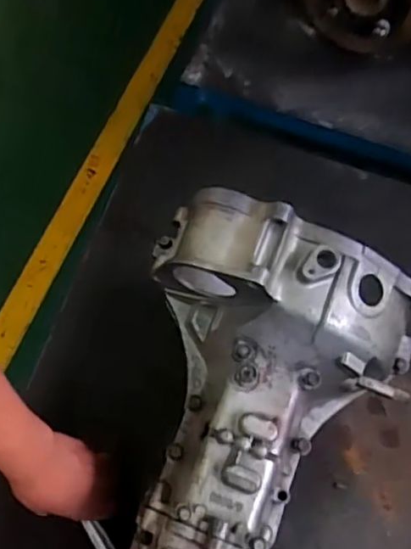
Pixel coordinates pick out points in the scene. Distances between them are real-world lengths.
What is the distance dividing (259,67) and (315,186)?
0.337 meters

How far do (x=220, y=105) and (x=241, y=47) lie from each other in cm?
19.1

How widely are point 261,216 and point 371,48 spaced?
0.628m

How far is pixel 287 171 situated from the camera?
976 millimetres

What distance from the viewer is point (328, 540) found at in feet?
2.353

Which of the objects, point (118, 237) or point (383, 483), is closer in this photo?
point (383, 483)

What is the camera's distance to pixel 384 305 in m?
0.602

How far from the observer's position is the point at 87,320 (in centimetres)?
78.5

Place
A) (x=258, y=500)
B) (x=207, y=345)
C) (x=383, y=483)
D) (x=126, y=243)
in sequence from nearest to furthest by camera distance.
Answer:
(x=258, y=500) < (x=207, y=345) < (x=383, y=483) < (x=126, y=243)

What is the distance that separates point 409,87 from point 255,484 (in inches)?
32.40

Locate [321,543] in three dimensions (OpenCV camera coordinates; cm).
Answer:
(13.6, 31.7, 71.2)

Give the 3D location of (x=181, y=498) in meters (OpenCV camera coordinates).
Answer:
(-0.022, 0.208, 0.555)

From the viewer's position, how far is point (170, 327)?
2.395 ft

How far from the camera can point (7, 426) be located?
498 millimetres

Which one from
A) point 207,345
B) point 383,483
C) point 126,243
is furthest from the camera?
point 126,243

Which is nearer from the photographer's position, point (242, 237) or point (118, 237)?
point (242, 237)

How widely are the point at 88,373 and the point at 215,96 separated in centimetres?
54.6

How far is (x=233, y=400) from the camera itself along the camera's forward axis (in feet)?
1.944

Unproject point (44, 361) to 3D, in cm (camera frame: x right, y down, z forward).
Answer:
(-21.0, 11.4, 77.5)

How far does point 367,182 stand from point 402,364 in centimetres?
38.1

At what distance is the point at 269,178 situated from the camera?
97.5 cm

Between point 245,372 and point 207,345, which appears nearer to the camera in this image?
point 245,372

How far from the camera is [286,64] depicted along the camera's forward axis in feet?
3.763
